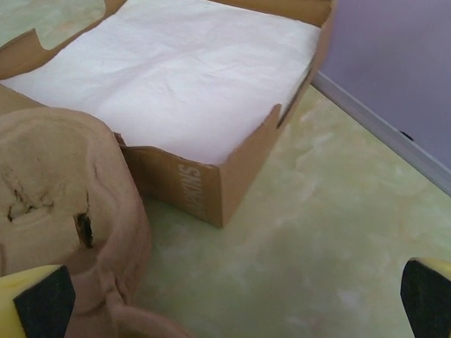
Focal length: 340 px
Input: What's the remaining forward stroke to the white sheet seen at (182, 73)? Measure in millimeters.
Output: 191
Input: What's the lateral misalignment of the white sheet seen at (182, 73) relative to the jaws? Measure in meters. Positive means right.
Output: -0.039
